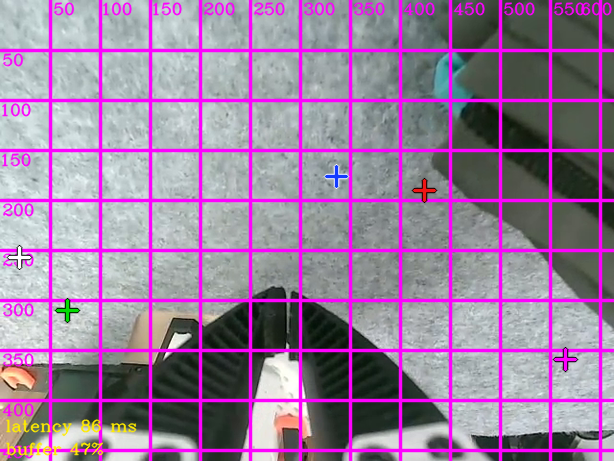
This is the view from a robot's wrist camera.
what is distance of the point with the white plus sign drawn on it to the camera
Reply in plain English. It's 22.3 centimetres away.
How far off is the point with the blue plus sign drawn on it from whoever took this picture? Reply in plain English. 16.7 centimetres.
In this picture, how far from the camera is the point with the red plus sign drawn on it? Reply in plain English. Approximately 16.6 centimetres.
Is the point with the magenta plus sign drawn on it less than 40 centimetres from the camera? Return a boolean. True
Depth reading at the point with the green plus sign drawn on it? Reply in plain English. 24.9 centimetres.
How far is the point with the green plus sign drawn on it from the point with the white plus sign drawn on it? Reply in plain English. approx 4.2 centimetres
